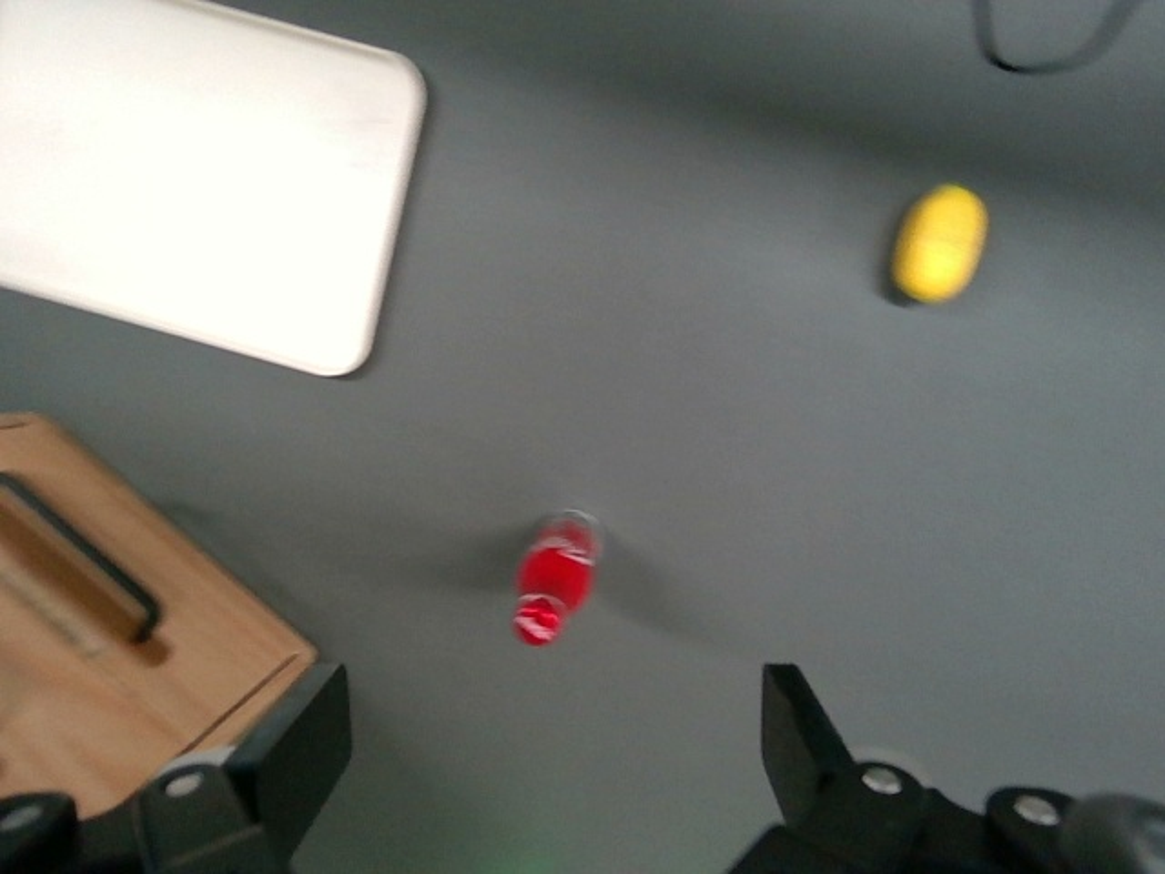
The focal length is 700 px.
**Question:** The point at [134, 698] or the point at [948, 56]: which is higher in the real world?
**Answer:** the point at [134, 698]

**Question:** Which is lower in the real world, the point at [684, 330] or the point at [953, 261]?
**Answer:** the point at [684, 330]

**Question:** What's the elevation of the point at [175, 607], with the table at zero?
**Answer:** 7.9 cm

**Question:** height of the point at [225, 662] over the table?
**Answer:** 9.0 cm

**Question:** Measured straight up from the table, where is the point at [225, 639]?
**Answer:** 6.9 cm

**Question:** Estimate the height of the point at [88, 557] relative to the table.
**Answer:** 13.2 cm

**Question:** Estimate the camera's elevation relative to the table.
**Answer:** 60.3 cm

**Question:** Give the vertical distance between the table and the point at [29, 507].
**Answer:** 12.9 cm

